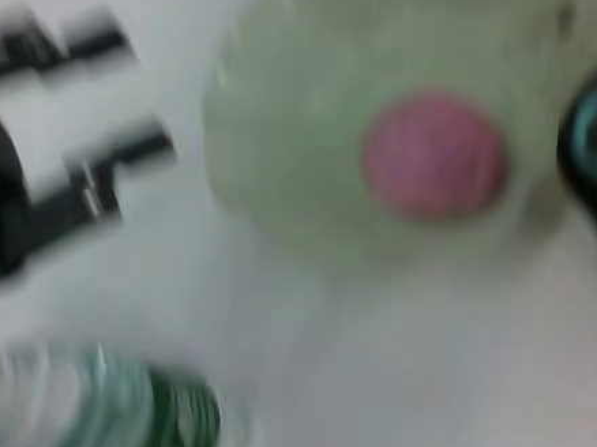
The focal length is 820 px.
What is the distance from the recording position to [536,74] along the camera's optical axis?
0.410m

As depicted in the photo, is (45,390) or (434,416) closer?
(45,390)

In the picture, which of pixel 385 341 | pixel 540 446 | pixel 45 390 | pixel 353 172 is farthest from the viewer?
pixel 353 172

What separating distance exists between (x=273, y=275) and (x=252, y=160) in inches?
2.63

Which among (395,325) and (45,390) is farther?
(395,325)

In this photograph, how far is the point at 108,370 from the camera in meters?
0.336

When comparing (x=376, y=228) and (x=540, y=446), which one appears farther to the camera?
(x=376, y=228)

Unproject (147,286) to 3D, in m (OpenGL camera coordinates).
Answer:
(-0.090, -0.038, -0.490)

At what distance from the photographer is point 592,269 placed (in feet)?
1.220

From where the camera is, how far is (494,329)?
0.381 m

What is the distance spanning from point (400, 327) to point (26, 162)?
32.2 centimetres

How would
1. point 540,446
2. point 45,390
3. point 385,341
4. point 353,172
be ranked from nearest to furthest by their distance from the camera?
point 45,390 < point 540,446 < point 385,341 < point 353,172

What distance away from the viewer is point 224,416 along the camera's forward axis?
396mm

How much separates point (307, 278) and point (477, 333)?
9.8 centimetres

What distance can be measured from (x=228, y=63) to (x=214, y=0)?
0.120 metres

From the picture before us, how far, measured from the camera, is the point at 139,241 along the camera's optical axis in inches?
19.99

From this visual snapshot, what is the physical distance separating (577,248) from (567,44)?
96 mm

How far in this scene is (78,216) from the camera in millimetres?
301

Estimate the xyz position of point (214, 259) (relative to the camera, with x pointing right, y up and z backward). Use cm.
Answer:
(-4.8, -2.1, -47.5)

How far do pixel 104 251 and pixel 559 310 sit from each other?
0.281 m

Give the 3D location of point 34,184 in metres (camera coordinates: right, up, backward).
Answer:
(-0.185, 0.027, -0.576)

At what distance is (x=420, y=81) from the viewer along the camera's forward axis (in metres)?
0.459

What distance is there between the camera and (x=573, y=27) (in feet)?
1.267
